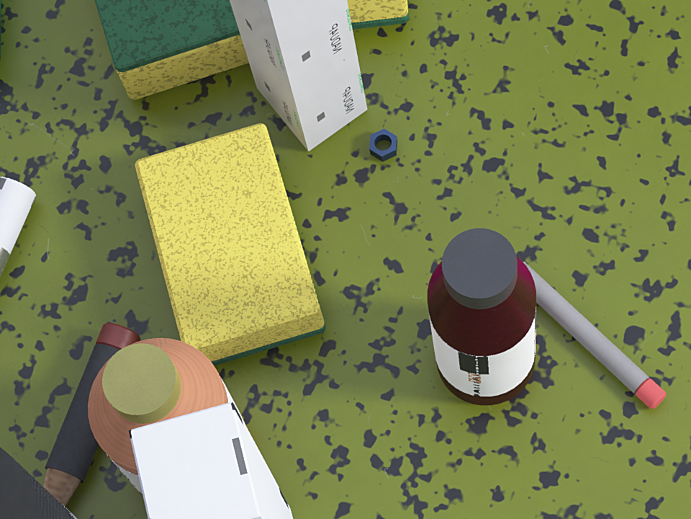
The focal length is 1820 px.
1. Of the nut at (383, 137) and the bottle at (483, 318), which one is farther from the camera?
The nut
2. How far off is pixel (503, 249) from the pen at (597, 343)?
~124 mm
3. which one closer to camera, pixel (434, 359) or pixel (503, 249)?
Pixel (503, 249)
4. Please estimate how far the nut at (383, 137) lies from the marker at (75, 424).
~203 mm
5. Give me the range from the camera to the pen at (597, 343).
~830 mm
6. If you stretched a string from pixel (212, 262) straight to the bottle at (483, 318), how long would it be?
~155 mm
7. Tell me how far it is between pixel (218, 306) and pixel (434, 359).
~104 mm
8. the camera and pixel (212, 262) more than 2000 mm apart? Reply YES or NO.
NO
